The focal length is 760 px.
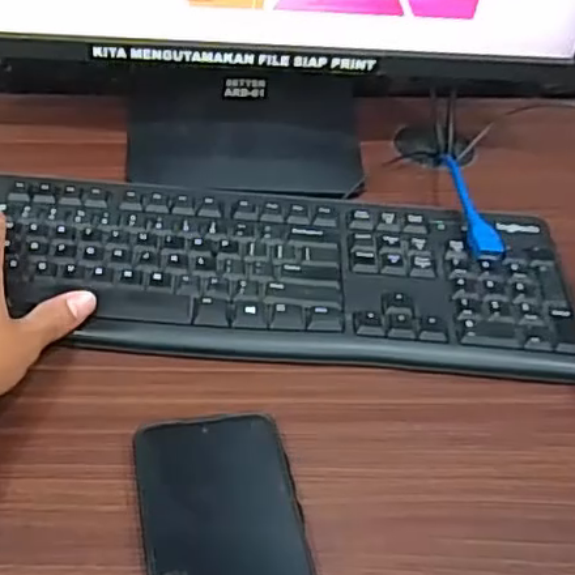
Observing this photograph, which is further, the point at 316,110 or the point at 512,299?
the point at 316,110

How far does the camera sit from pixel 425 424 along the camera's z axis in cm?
44.9

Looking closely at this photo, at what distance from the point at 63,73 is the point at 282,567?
0.522 m

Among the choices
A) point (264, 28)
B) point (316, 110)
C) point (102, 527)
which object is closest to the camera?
point (102, 527)

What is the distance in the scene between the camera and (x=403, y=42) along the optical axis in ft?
1.938

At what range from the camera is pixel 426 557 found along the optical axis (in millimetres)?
392

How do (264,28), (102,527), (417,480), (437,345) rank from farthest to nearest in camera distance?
(264,28), (437,345), (417,480), (102,527)

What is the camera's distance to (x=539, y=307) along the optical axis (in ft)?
1.676

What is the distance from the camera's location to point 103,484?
0.398 m

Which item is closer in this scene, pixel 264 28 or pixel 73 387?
pixel 73 387

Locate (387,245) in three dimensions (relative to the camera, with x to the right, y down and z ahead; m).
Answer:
(0.067, -0.028, 0.541)

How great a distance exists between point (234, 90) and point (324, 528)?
1.298 feet

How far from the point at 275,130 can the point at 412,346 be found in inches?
9.65

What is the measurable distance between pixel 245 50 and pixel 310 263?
18.2 cm

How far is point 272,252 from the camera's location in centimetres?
52.1

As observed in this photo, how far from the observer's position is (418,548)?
0.394m

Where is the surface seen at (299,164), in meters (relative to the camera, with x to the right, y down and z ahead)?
(0.008, -0.097, 0.616)

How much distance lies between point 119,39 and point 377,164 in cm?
22.7

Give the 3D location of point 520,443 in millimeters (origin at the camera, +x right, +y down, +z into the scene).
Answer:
(132, 90, 455)

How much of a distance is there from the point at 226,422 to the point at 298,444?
0.043 m

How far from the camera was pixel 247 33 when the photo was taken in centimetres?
57.7

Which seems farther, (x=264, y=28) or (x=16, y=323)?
(x=264, y=28)

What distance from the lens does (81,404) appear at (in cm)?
43.3
